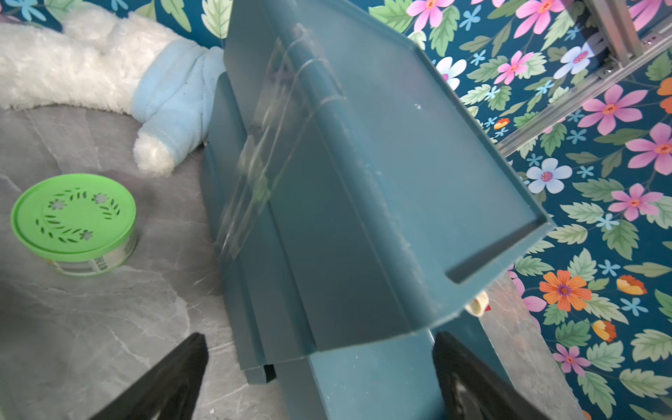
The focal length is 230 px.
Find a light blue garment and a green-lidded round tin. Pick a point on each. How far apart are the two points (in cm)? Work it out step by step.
Light blue garment: pixel (175, 87), depth ≈ 24.7 cm
Green-lidded round tin: pixel (74, 222), depth ≈ 17.6 cm
Difference in the image plane ≈ 13.5 cm
Depth difference = 24.7 − 17.6 = 7.1 cm
Straight-line distance = √(difference in the image plane² + depth difference²) = √(13.5² + 7.1²) = 15.3 cm
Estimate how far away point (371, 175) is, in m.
0.085
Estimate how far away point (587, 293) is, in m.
0.546
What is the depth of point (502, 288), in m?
0.565
